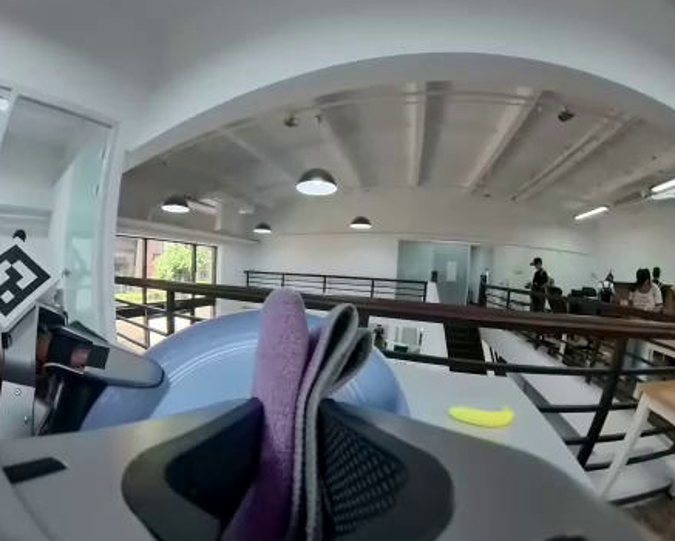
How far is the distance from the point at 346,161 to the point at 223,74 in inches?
152.81

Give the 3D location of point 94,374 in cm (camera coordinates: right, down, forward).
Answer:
(-18.6, 8.0, 11.2)

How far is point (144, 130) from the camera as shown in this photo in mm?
1471

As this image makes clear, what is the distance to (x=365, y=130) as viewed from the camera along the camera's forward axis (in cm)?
403.7

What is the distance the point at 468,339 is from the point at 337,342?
6004 millimetres

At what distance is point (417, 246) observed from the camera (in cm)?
672.2

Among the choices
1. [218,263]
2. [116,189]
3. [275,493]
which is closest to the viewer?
[275,493]

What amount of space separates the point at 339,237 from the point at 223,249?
11.611 ft

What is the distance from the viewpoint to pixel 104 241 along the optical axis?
4.462ft

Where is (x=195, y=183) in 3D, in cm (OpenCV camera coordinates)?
(-350.2, -228.9, 505.5)

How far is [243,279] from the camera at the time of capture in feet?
22.786

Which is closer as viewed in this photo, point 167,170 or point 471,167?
point 167,170

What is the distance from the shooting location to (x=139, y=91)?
144.8 centimetres

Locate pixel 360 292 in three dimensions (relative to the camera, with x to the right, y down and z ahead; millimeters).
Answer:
(664, 630, 6645)

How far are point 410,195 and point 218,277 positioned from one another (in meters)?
6.047

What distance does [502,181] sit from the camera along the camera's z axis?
4.995 meters

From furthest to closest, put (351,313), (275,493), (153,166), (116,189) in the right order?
1. (153,166)
2. (116,189)
3. (351,313)
4. (275,493)

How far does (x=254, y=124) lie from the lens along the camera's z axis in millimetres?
3442

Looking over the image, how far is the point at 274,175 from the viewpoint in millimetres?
5365

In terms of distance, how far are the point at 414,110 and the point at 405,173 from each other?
227.2cm

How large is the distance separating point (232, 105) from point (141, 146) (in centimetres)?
102.3

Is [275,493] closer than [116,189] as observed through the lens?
Yes
